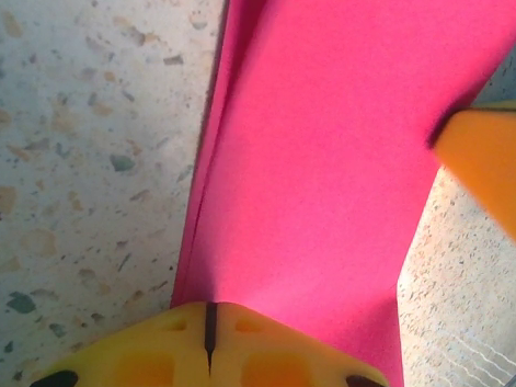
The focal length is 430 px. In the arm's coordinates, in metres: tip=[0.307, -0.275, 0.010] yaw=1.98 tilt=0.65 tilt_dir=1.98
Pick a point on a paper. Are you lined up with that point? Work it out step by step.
Paper: at (347, 125)
Going straight down, the gripper lands at: (204, 319)
Error right in the picture ≈ 0.039 m
Error up in the picture ≈ 0.038 m
Picture right, in the arm's axes = (cos(yaw), sin(yaw)) = (cos(1.98), sin(1.98)) = (-0.398, 0.917)
Picture up, in the arm's axes = (-sin(yaw), cos(yaw)) = (-0.917, -0.398)
Move = error right * picture right + error up * picture up = 0.039 * (-0.398, 0.917) + 0.038 * (-0.917, -0.398) = (-0.050, 0.021) m
Goal = tip + move = (0.307, -0.275) + (-0.050, 0.021) = (0.257, -0.254) m
Length of the move = sqrt((-0.050)^2 + 0.021^2) = 0.054 m
Lined up (within 0.02 m)? 0.054 >= 0.02, so no
